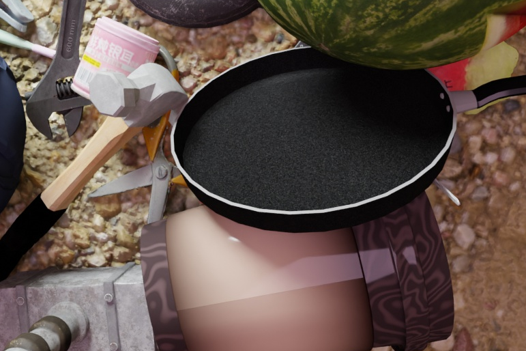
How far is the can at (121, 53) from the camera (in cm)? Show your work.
Endpoints: (121, 23), (88, 98)
Real size ≈ 8.1 cm
Size in pixels = √((121 - 88)² + (98 - 23)²) = 82 px
Focal length ≈ 630 px
Distance = focal length · real size / size in pixels = 630 · 8.1 / 82 = 62.2 cm
